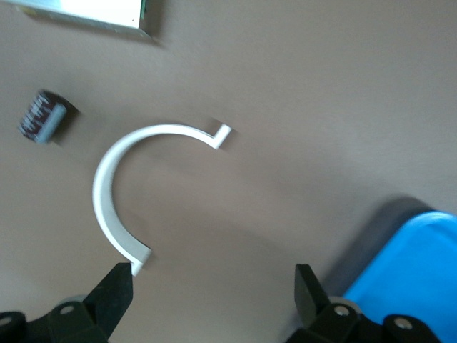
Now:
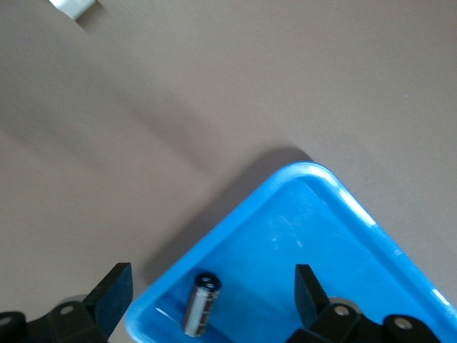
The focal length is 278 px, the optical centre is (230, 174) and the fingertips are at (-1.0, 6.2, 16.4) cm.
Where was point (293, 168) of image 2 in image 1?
[421, 218]
